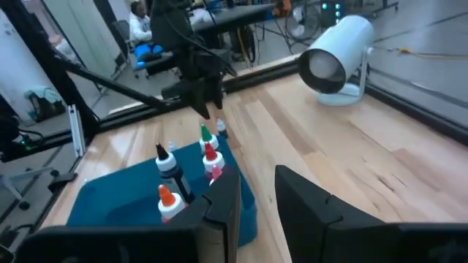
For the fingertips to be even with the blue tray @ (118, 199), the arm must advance 25.8 centimetres.
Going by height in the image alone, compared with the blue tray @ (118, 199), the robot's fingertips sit higher.
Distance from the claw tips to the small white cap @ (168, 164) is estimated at 25.8 centimetres.
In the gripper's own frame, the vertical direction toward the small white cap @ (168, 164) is down.
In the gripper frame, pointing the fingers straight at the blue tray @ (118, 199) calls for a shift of 22.0 centimetres to the left and 20.4 centimetres down.
